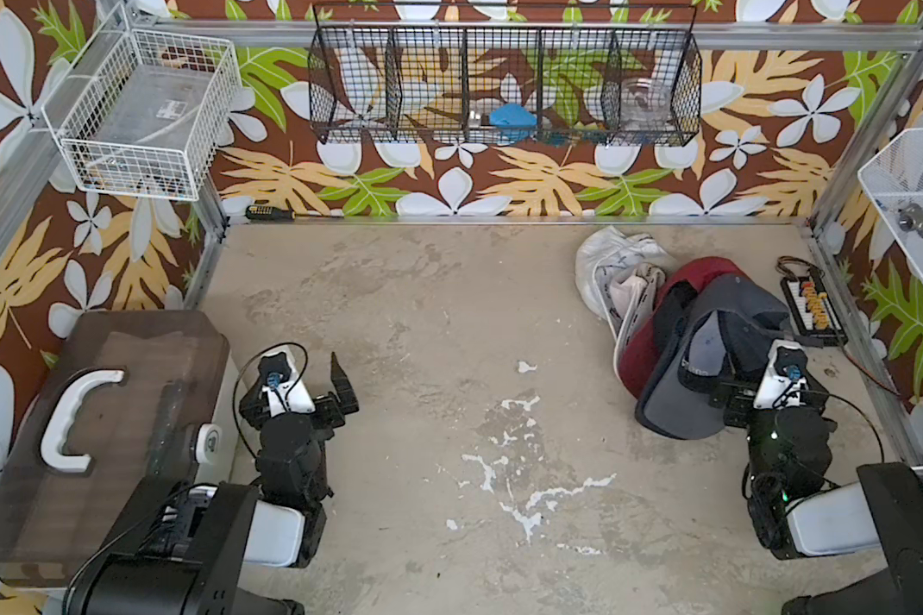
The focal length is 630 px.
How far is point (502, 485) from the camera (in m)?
0.907
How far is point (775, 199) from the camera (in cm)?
124.7
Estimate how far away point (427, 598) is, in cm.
81.3
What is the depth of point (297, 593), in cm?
82.1
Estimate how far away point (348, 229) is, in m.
1.239
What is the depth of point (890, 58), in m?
1.003
